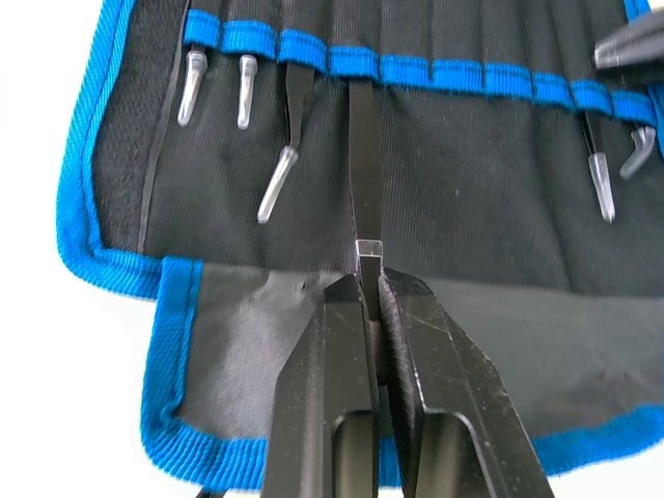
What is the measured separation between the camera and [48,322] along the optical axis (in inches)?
3.79

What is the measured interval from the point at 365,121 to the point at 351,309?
2.97 inches

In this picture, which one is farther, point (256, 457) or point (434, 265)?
point (434, 265)

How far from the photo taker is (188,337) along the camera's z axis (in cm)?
10.2

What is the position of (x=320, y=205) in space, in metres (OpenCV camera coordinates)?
(-0.003, -0.013, 0.121)

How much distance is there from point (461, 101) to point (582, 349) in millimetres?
93

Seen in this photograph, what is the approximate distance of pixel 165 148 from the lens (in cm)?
11.5

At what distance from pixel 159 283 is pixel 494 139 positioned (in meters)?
0.118

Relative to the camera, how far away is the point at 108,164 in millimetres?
110

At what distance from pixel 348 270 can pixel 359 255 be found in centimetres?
1.3

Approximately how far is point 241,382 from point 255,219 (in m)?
0.044

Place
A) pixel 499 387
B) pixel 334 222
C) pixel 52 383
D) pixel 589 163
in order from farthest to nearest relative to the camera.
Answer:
pixel 589 163 → pixel 334 222 → pixel 52 383 → pixel 499 387

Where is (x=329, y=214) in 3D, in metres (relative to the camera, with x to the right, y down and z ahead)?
(-0.001, -0.010, 0.121)

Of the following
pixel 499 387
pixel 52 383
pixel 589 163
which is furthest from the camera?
pixel 589 163

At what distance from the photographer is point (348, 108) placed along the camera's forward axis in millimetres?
133

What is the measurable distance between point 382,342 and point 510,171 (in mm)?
87

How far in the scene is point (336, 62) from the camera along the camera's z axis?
0.135m

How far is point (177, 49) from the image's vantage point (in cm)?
12.4

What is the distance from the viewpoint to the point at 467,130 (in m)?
0.142

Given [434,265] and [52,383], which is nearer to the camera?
[52,383]

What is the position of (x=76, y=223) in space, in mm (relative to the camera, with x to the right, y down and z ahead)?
(-65, -6, 103)

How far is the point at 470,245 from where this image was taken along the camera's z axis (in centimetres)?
13.0
